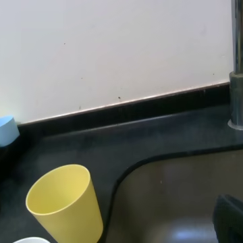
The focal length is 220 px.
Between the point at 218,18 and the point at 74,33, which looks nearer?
the point at 218,18

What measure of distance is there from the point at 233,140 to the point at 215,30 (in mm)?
209

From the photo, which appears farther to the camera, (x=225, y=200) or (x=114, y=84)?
(x=114, y=84)

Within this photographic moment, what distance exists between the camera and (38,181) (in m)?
0.261

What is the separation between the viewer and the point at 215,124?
0.426m

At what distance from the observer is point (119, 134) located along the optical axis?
48.3cm

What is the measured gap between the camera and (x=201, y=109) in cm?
48.4

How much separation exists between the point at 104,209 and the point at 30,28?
394 mm

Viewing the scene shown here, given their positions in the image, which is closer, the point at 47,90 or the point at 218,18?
the point at 218,18

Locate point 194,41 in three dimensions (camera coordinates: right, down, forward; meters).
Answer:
(0.141, -0.155, 0.440)

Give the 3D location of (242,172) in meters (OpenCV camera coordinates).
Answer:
(0.182, 0.077, 0.345)

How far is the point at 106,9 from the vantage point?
42.9 cm

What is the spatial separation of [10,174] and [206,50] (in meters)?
0.476

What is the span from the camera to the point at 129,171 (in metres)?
0.370

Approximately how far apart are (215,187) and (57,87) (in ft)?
1.257

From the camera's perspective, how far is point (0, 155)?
1.483 ft

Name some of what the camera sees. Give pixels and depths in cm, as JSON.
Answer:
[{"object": "yellow cup", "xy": [63, 198], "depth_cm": 27.8}, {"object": "steel sink", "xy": [196, 182], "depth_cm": 35.7}, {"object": "tap", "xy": [242, 74], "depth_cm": 36.4}]

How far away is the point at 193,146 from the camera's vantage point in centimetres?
38.6
